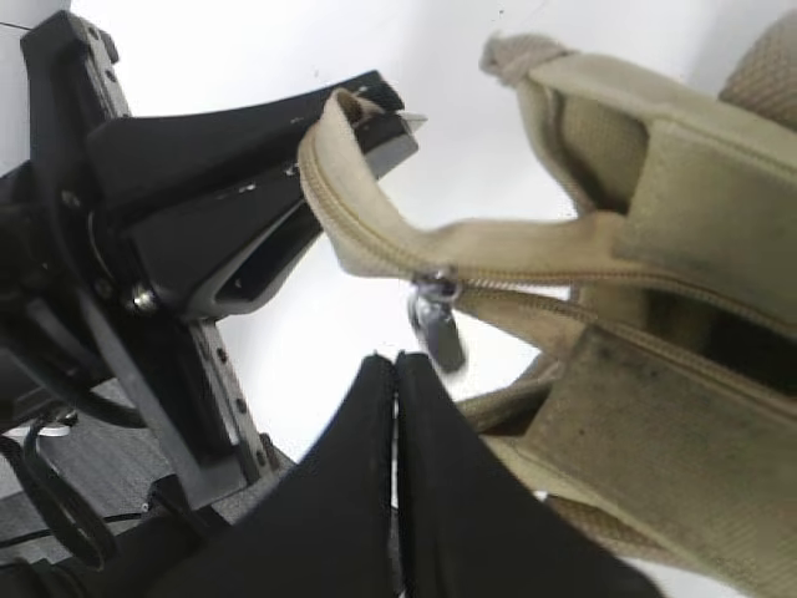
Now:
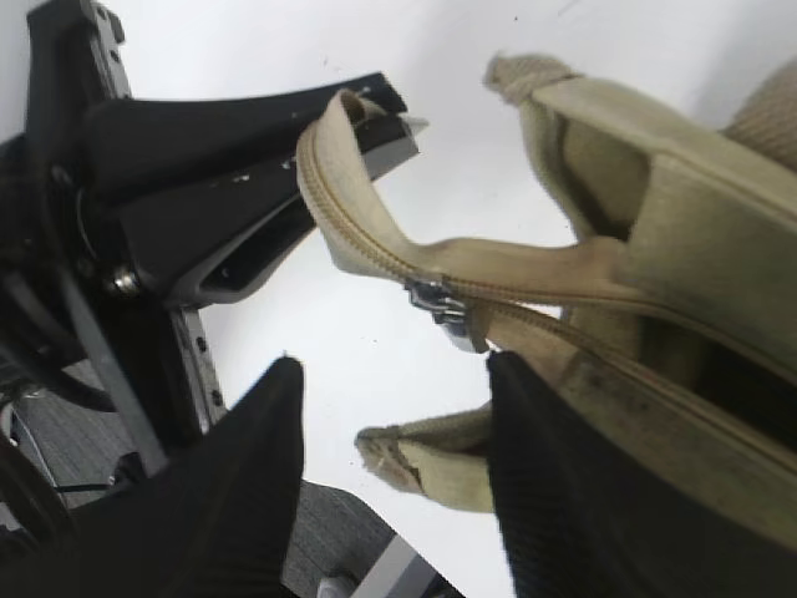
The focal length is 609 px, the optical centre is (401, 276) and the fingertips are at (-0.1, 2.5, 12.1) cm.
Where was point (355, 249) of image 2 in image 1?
[361, 248]
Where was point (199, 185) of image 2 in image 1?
[208, 198]
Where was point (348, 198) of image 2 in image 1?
[351, 197]
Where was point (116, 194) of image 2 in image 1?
[127, 214]
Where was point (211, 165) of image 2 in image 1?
[217, 179]
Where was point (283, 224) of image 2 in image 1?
[291, 231]
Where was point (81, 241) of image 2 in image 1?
[97, 262]
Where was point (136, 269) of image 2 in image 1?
[152, 286]
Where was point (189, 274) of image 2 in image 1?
[204, 287]
